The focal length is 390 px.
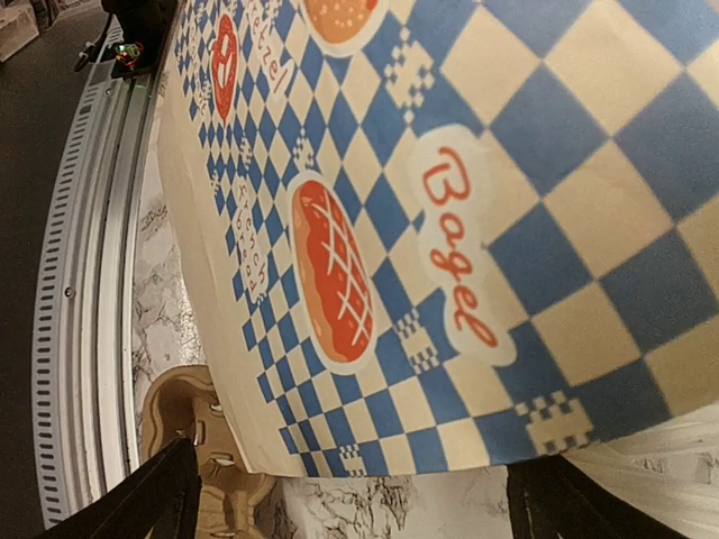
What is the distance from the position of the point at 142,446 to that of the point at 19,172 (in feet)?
1.26

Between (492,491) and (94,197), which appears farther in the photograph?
(94,197)

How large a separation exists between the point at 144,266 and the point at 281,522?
0.26 metres

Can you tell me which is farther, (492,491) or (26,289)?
(26,289)

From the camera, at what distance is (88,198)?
35.5 cm

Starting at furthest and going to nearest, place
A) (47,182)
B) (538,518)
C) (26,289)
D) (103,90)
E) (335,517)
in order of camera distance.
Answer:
(103,90), (47,182), (26,289), (335,517), (538,518)

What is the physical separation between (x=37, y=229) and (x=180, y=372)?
0.27 metres

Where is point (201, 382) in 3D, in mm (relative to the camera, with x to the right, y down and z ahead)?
(-110, 85, 263)

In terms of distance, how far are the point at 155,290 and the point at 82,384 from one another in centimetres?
11.7

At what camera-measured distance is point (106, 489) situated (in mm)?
258

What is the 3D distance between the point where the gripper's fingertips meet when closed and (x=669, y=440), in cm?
36.5

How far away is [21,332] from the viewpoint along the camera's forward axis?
298 millimetres

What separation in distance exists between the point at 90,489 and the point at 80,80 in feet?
1.72

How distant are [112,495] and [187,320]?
272 mm

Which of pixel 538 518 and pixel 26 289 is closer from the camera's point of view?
pixel 538 518

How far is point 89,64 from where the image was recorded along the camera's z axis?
435 mm

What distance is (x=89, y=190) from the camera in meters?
0.36

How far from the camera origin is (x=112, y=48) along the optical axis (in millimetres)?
445

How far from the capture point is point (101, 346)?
0.993 feet

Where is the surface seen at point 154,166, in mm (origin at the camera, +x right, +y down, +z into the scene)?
(-210, -108, 371)

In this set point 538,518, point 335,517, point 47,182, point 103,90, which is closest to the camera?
point 538,518

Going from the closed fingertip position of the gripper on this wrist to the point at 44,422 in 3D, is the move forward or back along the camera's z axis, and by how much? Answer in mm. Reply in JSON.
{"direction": "forward", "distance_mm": 177}

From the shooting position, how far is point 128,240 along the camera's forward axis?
13.35 inches

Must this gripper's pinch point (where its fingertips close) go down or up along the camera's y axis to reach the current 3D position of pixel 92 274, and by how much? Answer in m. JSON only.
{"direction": "up", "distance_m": 0.044}

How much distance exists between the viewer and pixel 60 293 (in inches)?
12.43

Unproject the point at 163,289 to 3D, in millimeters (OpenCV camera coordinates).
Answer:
(-170, 20, 324)

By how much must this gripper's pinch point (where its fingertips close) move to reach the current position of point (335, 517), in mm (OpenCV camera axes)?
(-13, 148, 173)
